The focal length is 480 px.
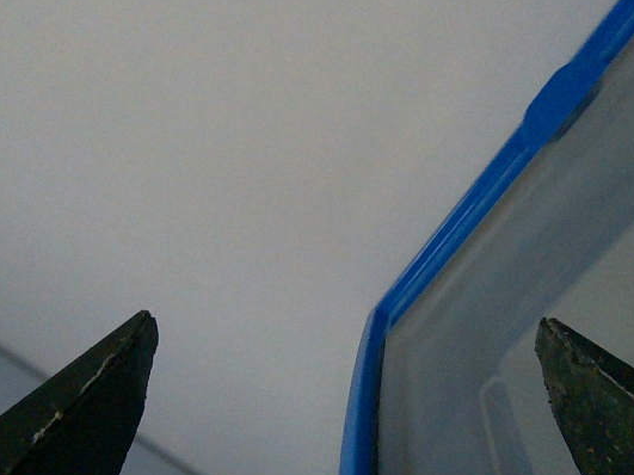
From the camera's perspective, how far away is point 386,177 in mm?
504

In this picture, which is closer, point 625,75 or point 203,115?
point 625,75

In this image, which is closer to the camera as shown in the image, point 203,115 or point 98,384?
point 98,384

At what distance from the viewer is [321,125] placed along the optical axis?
0.487 metres

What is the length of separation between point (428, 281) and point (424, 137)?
148 millimetres

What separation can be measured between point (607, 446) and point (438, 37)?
0.434m

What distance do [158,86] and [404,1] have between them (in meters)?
0.256

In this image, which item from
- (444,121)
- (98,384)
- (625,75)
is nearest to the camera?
(98,384)

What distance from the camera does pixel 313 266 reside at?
0.550 meters

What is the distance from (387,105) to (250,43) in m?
0.148

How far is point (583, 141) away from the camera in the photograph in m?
0.389

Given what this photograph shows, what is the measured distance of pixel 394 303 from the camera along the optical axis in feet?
1.726

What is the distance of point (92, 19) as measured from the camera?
0.464 m

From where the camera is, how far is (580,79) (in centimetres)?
41.3

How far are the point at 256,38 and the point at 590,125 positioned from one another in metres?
0.307

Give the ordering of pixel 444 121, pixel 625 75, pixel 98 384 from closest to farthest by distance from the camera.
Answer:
pixel 98 384 → pixel 625 75 → pixel 444 121

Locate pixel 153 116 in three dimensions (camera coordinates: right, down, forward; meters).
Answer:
(-0.173, -0.128, 0.496)

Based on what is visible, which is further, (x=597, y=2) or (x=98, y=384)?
(x=597, y=2)

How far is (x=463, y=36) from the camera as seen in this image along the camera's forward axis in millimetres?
446

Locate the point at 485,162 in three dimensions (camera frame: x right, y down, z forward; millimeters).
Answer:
(171, -76, 489)

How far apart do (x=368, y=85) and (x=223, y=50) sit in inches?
5.77

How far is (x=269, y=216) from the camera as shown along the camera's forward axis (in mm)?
531

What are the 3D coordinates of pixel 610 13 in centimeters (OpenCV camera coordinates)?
(25.9, -19.8, 42.3)
